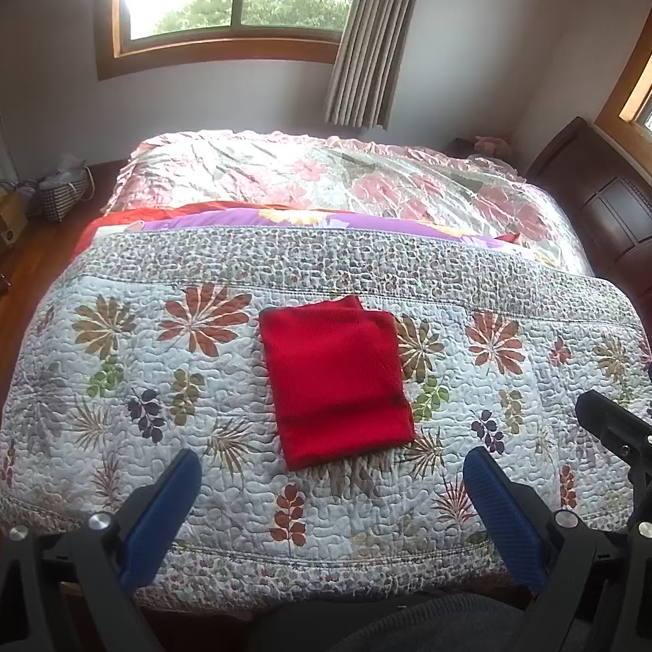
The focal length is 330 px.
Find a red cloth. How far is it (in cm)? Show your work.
Position in the image: (335, 380)
Edges: (271, 391), (401, 368)
Span in the image = sqrt((401 - 271)**2 + (391 - 368)**2) = 132 px
Real span ~ 22.1 cm
Depth = focal length * real span / span in the image = 330 * 22.1 / 132 = 55.3 cm
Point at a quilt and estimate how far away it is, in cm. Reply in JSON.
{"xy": [126, 421], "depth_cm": 47.4}
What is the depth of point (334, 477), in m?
0.506
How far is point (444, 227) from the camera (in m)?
0.745
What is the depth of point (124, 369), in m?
0.517
